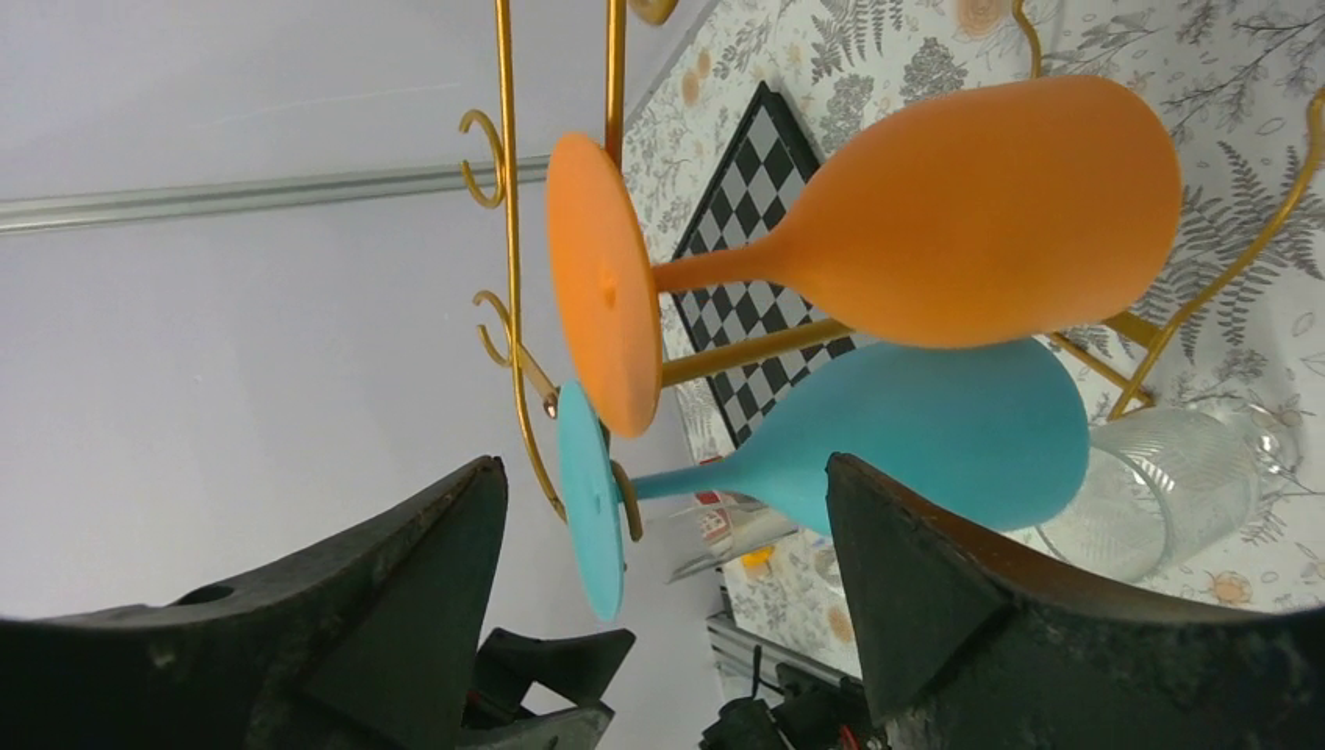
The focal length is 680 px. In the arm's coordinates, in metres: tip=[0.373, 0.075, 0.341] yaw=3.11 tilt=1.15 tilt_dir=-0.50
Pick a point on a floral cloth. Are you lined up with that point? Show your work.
Floral cloth: pixel (1216, 58)
Going straight down, the gripper lands: right of the image
Error right in the image: about -0.090 m
Error up in the image: about 0.079 m
Image right, in the arm's axes = (cos(yaw), sin(yaw)) = (cos(3.11), sin(3.11)) = (-1.000, 0.032)
Image up, in the arm's axes = (-sin(yaw), cos(yaw)) = (-0.032, -1.000)
Move = error right * image right + error up * image up = -0.090 * (-1.000, 0.032) + 0.079 * (-0.032, -1.000) = (0.087, -0.082) m
Target = tip + move = (0.373, 0.075) + (0.087, -0.082) = (0.460, -0.007) m
Distance to move = sqrt(0.087^2 + (-0.082)^2) = 0.120 m
Lined up (within 0.02 m)? 0.120 >= 0.02, so no
